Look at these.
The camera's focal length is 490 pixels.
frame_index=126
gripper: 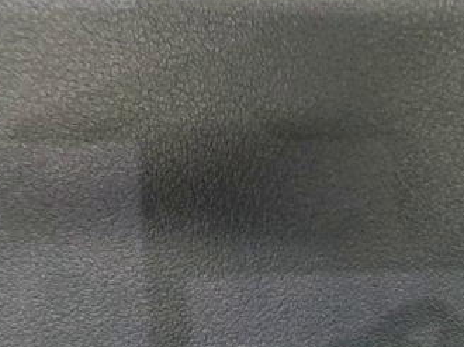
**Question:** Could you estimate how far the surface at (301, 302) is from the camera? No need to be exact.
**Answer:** about 8cm

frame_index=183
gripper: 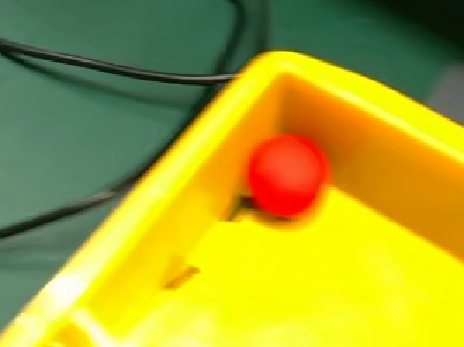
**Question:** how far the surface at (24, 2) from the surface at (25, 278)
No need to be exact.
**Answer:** about 15cm

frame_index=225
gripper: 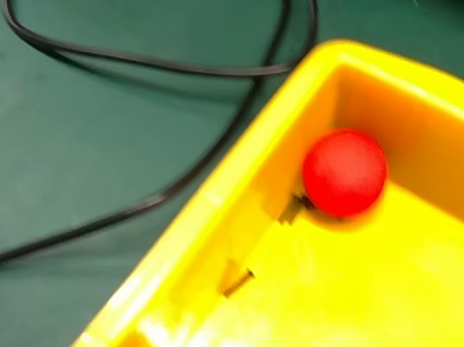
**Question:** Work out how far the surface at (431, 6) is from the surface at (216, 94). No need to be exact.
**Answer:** about 13cm

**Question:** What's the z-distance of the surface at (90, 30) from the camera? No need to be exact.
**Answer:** about 29cm

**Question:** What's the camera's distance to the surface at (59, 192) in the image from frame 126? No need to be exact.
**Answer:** about 8cm

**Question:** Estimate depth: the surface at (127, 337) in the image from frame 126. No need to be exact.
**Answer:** about 8cm

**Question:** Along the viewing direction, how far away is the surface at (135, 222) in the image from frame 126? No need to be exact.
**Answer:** about 8cm

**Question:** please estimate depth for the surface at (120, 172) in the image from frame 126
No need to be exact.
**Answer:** about 8cm

